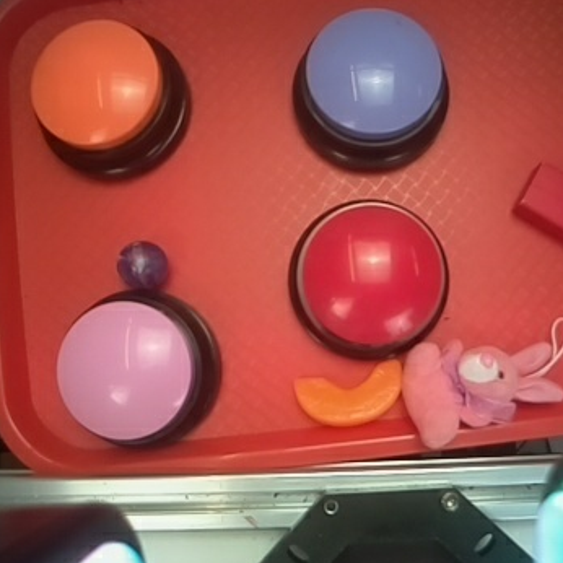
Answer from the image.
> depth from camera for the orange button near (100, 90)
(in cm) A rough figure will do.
26 cm
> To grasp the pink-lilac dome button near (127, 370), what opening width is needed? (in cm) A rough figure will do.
8 cm
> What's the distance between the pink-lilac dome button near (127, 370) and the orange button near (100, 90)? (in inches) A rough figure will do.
6 in
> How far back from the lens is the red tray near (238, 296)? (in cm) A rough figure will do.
30 cm
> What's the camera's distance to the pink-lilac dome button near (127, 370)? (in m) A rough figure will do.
0.26 m
